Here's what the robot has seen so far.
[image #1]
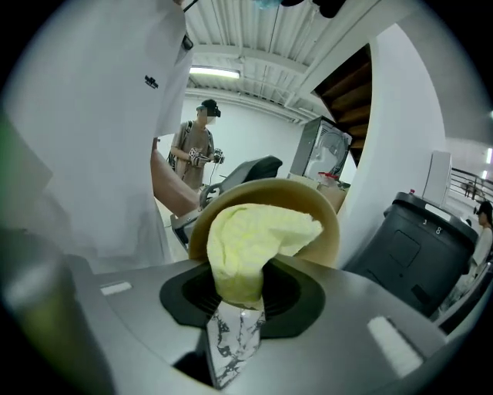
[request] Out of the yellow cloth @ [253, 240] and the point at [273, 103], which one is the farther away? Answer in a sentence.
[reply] The point at [273, 103] is farther.
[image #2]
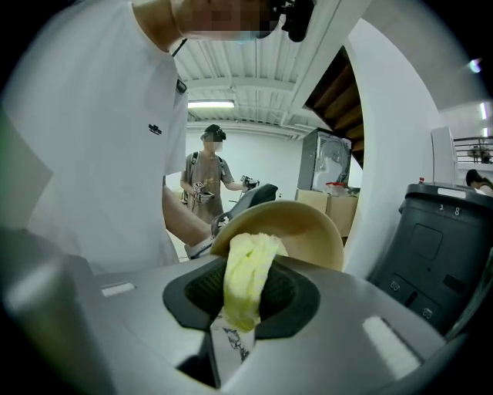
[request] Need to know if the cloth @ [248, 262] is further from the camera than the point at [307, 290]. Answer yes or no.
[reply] yes
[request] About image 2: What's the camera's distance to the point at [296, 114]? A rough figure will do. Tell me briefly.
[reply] Estimated at 208 centimeters.
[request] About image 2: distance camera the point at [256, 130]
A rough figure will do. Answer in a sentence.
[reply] I'd say 320 centimeters.
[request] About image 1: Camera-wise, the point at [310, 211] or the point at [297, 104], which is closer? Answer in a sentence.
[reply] The closer one is the point at [310, 211].
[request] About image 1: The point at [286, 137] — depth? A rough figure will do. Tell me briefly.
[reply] Around 319 centimeters.
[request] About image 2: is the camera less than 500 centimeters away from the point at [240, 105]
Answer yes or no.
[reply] yes
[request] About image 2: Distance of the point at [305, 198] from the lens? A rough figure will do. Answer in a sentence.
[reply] The point at [305, 198] sits about 96 centimeters away.
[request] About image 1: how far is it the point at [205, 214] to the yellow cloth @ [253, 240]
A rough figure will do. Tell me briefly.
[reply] About 4 centimeters apart.
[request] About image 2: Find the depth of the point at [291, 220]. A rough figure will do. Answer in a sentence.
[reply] I'd say 9 centimeters.
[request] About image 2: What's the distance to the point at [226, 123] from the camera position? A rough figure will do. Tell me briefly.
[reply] Maybe 313 centimeters.
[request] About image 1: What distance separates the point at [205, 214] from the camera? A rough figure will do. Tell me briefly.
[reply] Roughly 7 centimeters.
